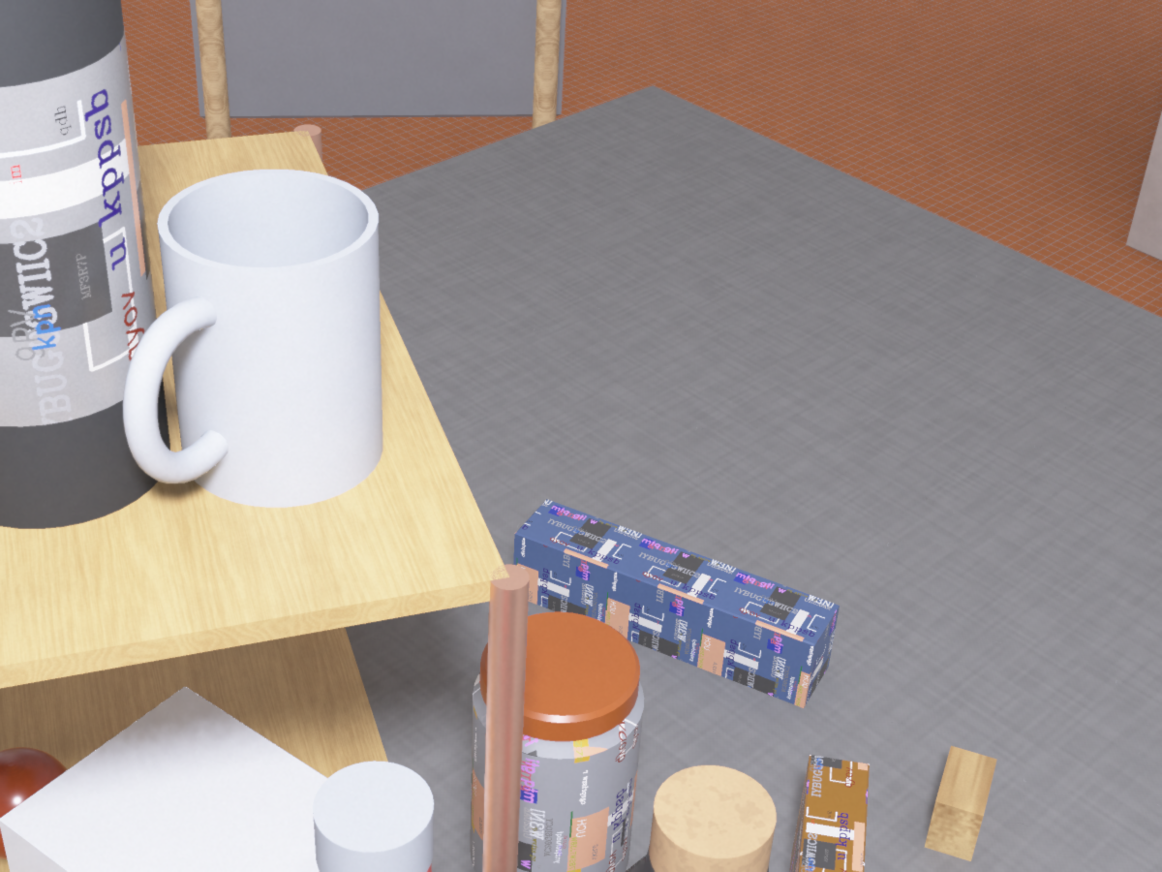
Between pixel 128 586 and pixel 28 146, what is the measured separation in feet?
0.449

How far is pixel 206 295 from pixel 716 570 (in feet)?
1.474

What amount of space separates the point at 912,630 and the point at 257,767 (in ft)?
1.261

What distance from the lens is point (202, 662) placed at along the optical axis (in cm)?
88.0

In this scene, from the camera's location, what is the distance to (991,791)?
2.774 feet

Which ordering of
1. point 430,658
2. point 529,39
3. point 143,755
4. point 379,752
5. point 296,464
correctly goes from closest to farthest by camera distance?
1. point 296,464
2. point 143,755
3. point 379,752
4. point 430,658
5. point 529,39

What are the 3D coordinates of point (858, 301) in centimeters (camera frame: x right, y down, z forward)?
(20.3, -9.8, 123.4)

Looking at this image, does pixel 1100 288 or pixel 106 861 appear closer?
pixel 106 861

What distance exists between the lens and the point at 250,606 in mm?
514

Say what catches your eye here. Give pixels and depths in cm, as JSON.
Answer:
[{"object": "jar", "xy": [569, 747], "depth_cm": 70.7}, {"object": "box", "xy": [678, 602], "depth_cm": 89.0}]

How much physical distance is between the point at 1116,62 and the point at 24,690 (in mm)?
3586

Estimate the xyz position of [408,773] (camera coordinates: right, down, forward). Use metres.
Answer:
(-0.044, 0.086, 0.431)

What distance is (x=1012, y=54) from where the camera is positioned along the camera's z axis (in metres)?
3.948

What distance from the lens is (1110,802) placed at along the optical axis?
84.3 cm

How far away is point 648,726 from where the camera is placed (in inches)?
34.27

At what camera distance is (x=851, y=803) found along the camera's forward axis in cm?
74.0

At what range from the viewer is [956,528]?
3.344ft

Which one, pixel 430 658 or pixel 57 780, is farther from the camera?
pixel 430 658
